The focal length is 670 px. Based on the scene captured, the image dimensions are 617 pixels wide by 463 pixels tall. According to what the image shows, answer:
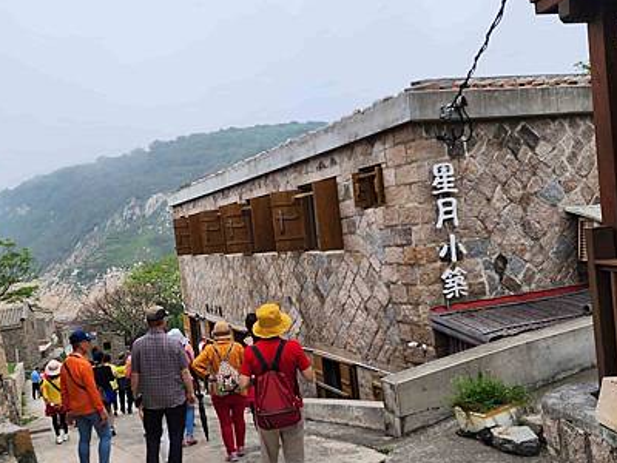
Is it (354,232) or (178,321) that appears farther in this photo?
(178,321)

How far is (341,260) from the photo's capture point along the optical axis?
9723 millimetres

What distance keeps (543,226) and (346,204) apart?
256 cm

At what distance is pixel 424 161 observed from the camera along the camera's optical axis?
314 inches

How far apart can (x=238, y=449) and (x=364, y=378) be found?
359 centimetres

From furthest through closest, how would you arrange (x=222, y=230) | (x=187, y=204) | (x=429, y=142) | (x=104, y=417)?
(x=187, y=204)
(x=222, y=230)
(x=429, y=142)
(x=104, y=417)

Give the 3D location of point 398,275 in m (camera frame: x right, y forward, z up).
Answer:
(1.10, 8.40, -0.55)

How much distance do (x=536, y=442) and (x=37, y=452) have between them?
6192 mm

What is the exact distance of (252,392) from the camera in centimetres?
417

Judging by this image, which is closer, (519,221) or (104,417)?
(104,417)

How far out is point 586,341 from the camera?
6.82m

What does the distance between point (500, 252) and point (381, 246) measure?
1417mm

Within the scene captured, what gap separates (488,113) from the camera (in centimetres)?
820

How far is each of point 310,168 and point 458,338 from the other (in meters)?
3.93

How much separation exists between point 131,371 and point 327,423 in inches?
120

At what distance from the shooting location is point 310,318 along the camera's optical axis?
10.8 meters

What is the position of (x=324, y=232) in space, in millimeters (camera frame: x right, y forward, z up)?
(221, 9554, -13)

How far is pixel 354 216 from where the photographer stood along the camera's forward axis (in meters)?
9.31

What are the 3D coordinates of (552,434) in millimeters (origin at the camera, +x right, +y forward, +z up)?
(1496, 4243, -1250)

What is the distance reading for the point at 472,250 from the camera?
8.17 metres

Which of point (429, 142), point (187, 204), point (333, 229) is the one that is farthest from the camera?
point (187, 204)

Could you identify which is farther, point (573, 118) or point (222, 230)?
point (222, 230)

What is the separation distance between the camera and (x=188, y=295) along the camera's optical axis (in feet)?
59.0
